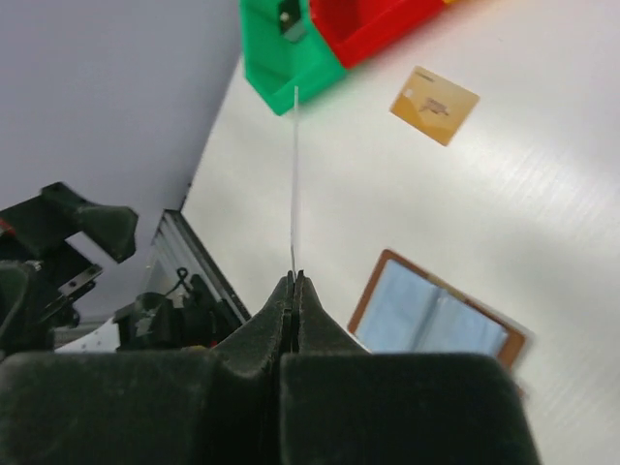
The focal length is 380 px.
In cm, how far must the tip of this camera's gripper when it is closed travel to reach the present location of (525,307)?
24.2

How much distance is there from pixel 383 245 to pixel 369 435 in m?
0.386

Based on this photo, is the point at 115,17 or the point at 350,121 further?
the point at 115,17

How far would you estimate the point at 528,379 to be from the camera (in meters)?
0.301

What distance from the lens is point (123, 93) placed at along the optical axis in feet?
2.043

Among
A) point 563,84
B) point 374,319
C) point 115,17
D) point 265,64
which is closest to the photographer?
point 563,84

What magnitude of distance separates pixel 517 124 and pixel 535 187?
5.7cm

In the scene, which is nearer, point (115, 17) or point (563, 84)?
point (563, 84)

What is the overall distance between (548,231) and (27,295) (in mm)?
384

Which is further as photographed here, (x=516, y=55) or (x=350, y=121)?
(x=350, y=121)

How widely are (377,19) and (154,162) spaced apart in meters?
0.510

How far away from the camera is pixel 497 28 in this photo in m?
0.339

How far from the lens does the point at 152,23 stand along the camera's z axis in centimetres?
59.0

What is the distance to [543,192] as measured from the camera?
30.4cm

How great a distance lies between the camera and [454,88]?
0.364 m

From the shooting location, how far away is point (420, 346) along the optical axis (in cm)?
35.8

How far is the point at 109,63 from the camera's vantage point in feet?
1.930

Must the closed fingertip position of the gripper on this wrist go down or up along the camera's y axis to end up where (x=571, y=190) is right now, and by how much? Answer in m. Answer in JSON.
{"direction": "up", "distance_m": 0.054}

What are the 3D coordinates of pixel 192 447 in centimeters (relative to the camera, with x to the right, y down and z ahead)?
(-1.0, 1.8, 3.2)

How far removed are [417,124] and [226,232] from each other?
0.365m

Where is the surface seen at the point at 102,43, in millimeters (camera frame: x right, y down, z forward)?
(-318, -289, 568)

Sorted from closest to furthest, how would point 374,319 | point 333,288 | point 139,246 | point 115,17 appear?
1. point 374,319
2. point 333,288
3. point 115,17
4. point 139,246

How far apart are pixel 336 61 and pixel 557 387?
376 mm

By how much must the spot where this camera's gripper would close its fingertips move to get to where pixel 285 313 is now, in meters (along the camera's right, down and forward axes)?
(-0.001, 0.002, -0.045)

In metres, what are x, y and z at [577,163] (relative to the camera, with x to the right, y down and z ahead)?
(0.204, -0.055, 0.289)

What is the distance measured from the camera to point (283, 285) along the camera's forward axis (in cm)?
13.3

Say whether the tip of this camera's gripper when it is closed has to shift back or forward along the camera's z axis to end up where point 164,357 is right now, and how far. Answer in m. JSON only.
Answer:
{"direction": "back", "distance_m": 0.115}
